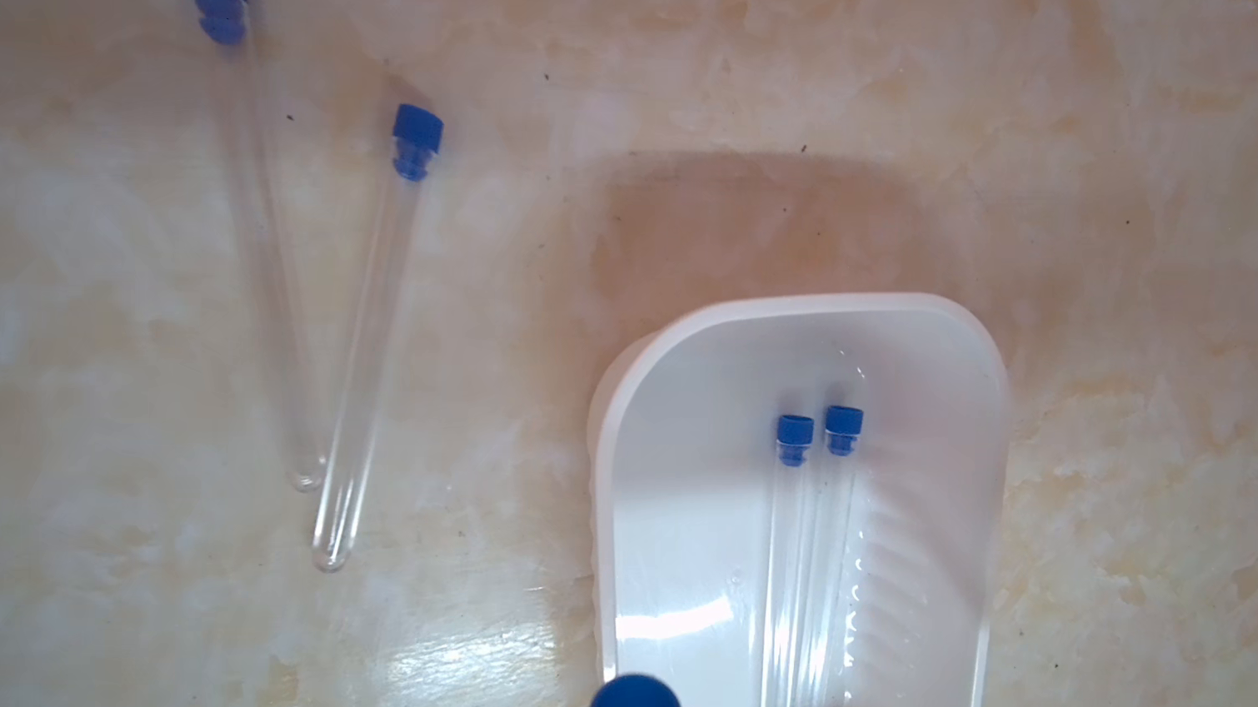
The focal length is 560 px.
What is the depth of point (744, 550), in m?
0.268
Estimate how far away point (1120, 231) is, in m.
0.296
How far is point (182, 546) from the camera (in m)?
0.206
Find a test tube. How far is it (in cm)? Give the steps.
Position in the image: (420, 127)
Edge pixels: (323, 571), (421, 108)
Size in pixels = √((421 − 323)² + (571 − 108)²) = 473 px
Actual size ≈ 16.5 cm
Distance = focal length × actual size / size in pixels = 560 × 16.5 / 473 = 19.5 cm
